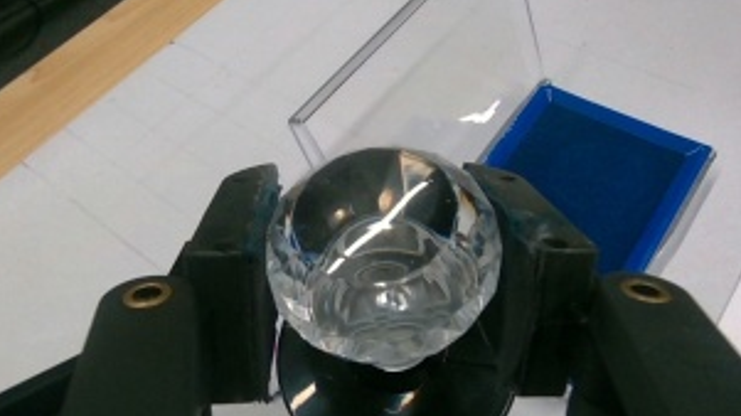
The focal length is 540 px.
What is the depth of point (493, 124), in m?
0.28
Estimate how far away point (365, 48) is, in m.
0.19
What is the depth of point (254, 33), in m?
0.34
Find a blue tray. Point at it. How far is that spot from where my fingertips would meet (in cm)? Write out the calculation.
Where the fingertips would meet: at (366, 221), depth ~ 10.8 cm
Blue tray: at (616, 168), depth ~ 24.1 cm
Forward = object depth - fingertip depth = 24.1 - 10.8 = 13.3 cm
Right of the fingertips ~ 11.9 cm
Down from the fingertips ~ -3.0 cm
Total distance = sqrt(forward**2 + right**2 + down**2) = sqrt(13.3**2 + 11.9**2 + (-3.0)**2) = 18.1 cm
